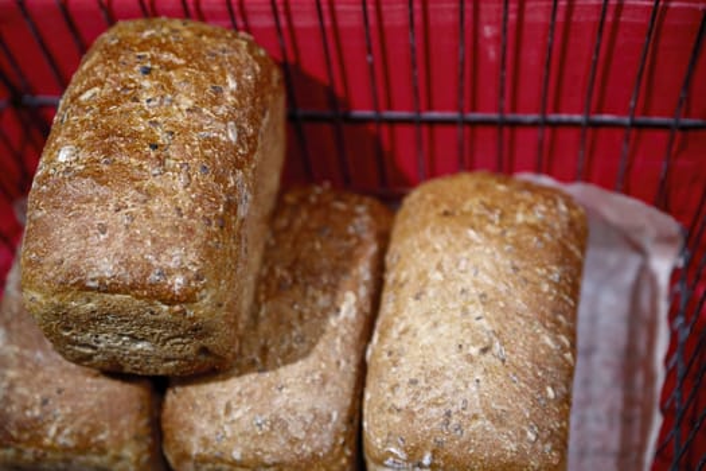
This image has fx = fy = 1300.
the crusty bread loaf near (156,199) depth (from camera) (millimetres)	650
the surface at (92,176)/the surface at (425,123) closer to camera	surface at (92,176)
viewer distance to the surface at (538,218) (millimetres)	726
dist the crusty bread loaf near (156,199) to the surface at (141,271) (millimetres)	37
est. distance the surface at (92,176) to the surface at (538,218) (millimetres)	246
